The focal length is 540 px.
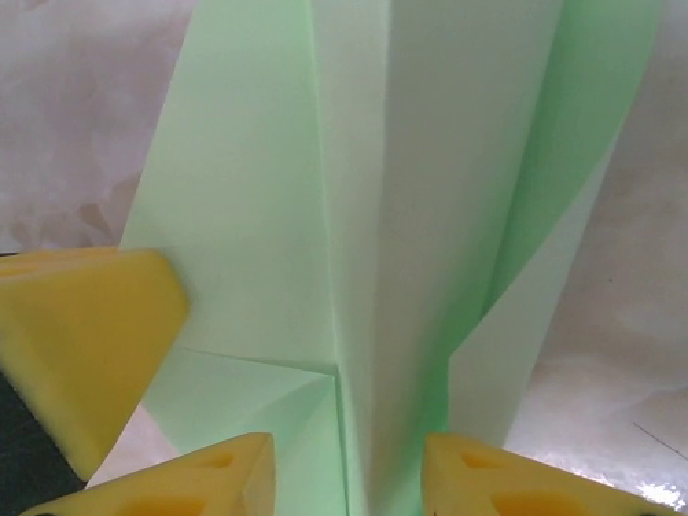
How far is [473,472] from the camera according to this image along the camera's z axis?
7.4 centimetres

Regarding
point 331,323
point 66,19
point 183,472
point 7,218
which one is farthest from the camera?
point 7,218

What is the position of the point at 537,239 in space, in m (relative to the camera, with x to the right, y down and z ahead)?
(0.041, -0.004, 0.113)

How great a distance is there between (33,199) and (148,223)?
5.9cm

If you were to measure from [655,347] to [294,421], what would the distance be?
9.0 centimetres

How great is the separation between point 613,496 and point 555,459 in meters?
0.054

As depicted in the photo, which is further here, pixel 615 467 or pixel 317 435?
pixel 317 435

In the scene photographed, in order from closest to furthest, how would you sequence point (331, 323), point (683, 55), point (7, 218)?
point (683, 55)
point (331, 323)
point (7, 218)

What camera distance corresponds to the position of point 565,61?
0.108 meters

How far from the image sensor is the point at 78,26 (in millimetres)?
161

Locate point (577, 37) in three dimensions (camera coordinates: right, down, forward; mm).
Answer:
(46, -44, 106)

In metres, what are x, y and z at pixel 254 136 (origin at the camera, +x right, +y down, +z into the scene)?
(-0.023, -0.032, 0.141)

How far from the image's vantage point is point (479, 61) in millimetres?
110

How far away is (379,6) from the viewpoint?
121 millimetres

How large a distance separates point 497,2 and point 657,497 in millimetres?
106

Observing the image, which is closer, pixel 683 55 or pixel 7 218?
pixel 683 55

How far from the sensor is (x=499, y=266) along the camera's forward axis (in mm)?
115

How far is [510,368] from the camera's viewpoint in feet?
0.386

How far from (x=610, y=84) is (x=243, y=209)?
3.61 inches

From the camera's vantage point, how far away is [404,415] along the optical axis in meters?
0.113

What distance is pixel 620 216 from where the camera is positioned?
10.7 centimetres

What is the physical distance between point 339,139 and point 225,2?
4.6cm

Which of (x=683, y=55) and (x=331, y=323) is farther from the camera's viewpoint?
(x=331, y=323)
